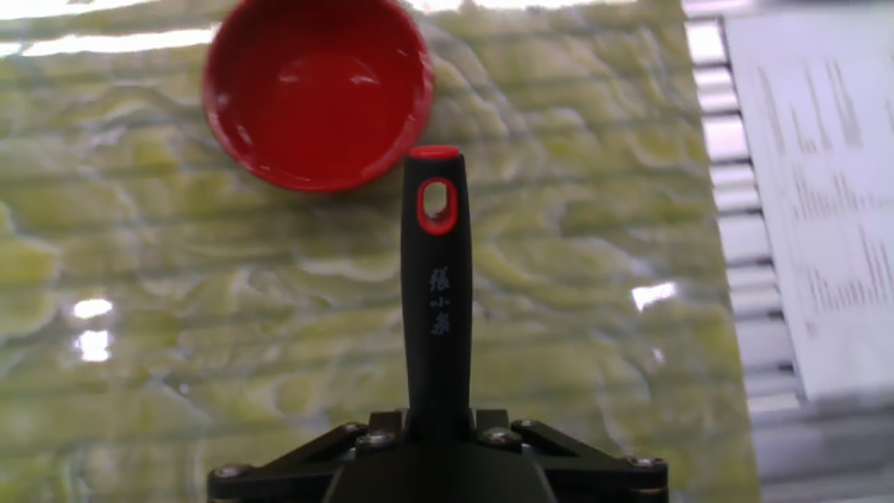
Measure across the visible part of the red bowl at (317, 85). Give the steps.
Physical span ≈ 16.1 cm
Edge pixels: (203, 96), (432, 96)
Span in pixels = 432 − 203 = 229 px
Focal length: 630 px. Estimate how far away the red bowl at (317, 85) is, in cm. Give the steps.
Depth = focal length × physical span / span in pixels = 630 × 16.1 / 229 = 44.3 cm
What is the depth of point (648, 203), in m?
0.498
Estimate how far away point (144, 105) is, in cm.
49.5
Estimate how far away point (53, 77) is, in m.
0.496
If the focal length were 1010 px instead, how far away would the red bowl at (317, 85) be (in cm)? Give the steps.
Depth = focal length × physical span / span in pixels = 1010 × 16.1 / 229 = 71.0 cm
